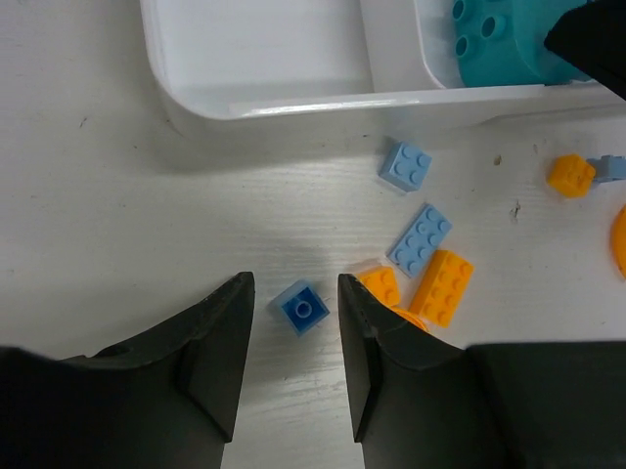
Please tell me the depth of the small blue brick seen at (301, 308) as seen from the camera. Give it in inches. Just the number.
6.0

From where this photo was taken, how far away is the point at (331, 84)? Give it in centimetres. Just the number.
15.9

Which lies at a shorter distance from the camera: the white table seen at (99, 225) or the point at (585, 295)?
white table seen at (99, 225)

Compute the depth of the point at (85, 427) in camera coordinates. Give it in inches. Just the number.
1.8

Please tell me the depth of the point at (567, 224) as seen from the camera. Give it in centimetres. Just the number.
19.8

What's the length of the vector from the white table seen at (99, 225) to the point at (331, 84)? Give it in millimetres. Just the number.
106

